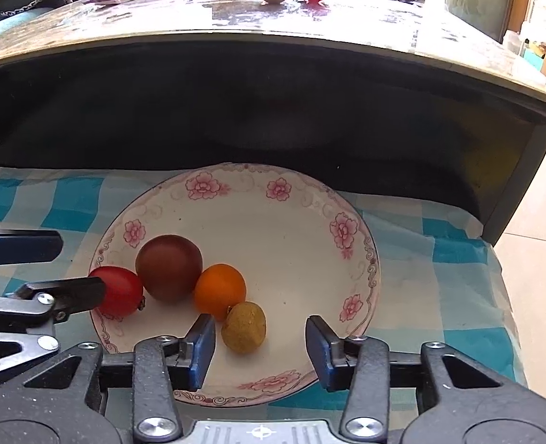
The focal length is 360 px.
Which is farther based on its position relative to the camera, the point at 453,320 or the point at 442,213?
the point at 442,213

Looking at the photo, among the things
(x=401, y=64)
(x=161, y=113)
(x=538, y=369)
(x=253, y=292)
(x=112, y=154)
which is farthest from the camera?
(x=538, y=369)

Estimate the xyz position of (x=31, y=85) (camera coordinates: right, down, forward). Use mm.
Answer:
(-209, -122, 239)

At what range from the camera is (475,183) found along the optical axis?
0.850ft

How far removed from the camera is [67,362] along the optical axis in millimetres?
74

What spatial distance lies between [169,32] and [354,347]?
209mm

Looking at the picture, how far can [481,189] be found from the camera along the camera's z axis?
10.33 inches

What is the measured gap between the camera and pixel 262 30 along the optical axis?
0.196m

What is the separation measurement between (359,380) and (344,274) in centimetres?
15.1

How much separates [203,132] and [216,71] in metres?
0.055

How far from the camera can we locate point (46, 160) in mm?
307

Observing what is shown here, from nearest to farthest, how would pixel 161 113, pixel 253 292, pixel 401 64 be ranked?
pixel 401 64 < pixel 253 292 < pixel 161 113

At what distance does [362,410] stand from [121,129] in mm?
280

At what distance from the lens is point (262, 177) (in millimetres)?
271

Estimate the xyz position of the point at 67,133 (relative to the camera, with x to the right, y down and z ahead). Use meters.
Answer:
(-0.187, -0.083, 0.278)

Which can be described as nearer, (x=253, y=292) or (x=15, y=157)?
(x=253, y=292)

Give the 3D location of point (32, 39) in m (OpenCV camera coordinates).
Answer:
(-0.224, -0.176, 0.245)

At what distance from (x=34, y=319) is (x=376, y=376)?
0.387 ft

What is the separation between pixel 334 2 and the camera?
0.324m

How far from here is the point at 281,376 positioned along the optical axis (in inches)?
6.76

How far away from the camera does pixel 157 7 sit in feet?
0.952

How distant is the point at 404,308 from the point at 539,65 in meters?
1.933
